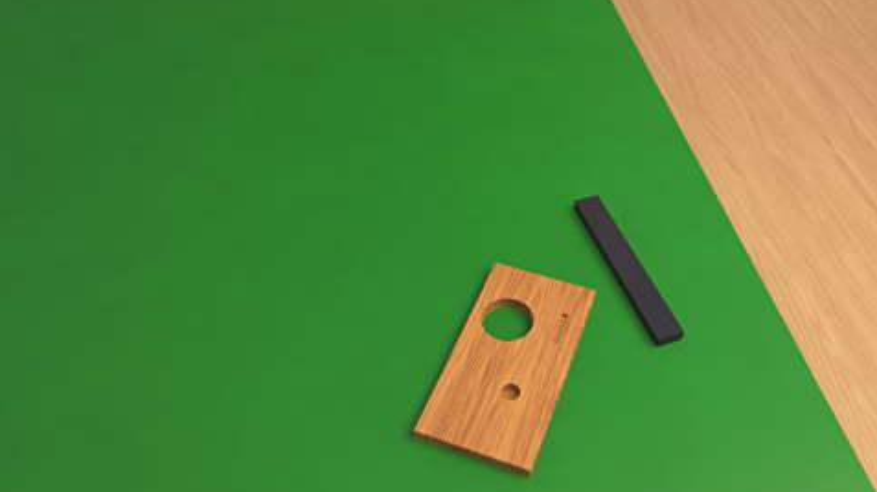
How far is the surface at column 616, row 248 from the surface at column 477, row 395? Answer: Approximately 18.8 cm.
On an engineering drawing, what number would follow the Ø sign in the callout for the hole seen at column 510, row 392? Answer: Approximately 1.5 cm.
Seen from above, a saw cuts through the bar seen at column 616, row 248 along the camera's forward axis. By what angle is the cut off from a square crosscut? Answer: Approximately 73°.
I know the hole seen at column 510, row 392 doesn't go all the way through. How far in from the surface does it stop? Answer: Approximately 0.8 cm.
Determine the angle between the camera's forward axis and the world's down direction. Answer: Approximately 42°.
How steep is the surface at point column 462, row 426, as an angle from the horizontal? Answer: Approximately 0°.
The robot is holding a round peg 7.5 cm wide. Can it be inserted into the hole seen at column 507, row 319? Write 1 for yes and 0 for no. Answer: 0
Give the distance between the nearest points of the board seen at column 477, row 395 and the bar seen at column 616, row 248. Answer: Approximately 2.6 cm.
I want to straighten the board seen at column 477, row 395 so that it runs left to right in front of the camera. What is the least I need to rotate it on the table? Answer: Approximately 67°.
